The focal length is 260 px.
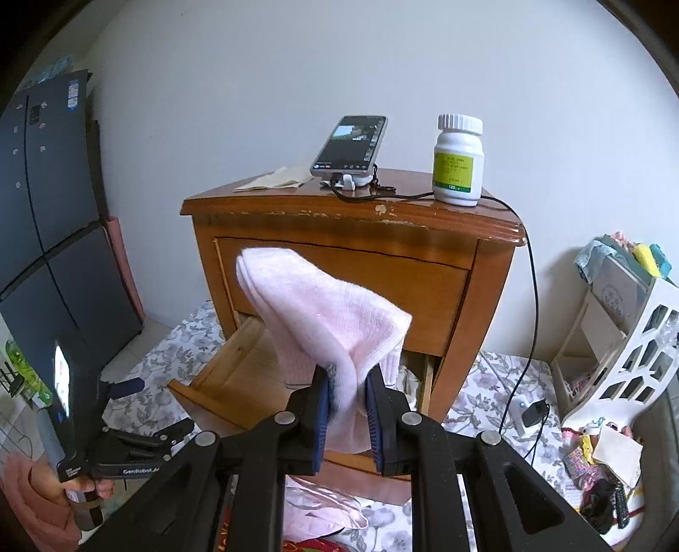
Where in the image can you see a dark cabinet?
(47,238)

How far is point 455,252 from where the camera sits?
0.895 ft

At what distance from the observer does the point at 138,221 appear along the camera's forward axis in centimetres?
101.1

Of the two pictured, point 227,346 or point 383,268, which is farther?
point 227,346

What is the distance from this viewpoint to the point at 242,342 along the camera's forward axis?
18.57 inches

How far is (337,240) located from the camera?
0.315 m

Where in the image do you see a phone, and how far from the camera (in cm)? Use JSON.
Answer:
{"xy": [350, 147], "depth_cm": 30.1}

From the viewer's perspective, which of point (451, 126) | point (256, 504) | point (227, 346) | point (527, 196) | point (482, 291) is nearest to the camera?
point (256, 504)

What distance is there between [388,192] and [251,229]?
0.644 feet

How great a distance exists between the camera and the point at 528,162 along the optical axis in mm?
448

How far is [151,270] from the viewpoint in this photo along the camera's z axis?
46.55 inches

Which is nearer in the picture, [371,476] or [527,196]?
[371,476]

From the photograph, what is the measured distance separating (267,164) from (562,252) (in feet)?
2.857

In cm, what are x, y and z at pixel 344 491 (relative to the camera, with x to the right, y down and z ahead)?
(0.1, 28.7, 31.1)

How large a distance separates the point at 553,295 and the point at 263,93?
1.015 metres

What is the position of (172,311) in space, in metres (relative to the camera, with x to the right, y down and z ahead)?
(-1.029, 0.074, 1.318)

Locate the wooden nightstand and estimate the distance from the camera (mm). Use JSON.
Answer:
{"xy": [357, 238], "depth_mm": 305}

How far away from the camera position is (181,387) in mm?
313

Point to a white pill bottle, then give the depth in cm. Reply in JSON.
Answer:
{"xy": [458, 161], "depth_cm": 22.1}

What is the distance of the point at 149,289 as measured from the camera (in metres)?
1.302

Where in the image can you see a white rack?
(615, 361)

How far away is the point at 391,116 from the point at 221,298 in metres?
0.559
